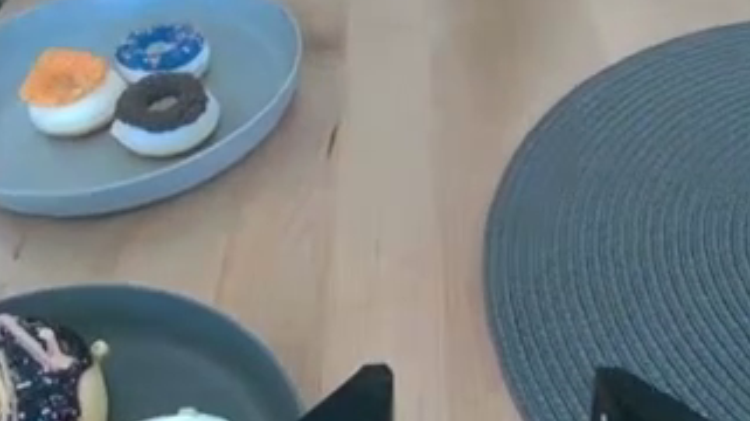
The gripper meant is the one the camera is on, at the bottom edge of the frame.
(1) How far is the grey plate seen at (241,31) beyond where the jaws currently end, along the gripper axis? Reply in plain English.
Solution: The approach-axis offset between the TCP and the grey plate seen at (241,31) is 363 millimetres.
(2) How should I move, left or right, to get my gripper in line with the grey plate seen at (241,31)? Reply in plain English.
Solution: In this image, the grey plate seen at (241,31) sits on the gripper's left.
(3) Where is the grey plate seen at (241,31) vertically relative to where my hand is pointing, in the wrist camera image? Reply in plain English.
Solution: Viewed through the wrist-mounted camera, the grey plate seen at (241,31) is displaced vertically from the gripper's boresight by 40 millimetres up.
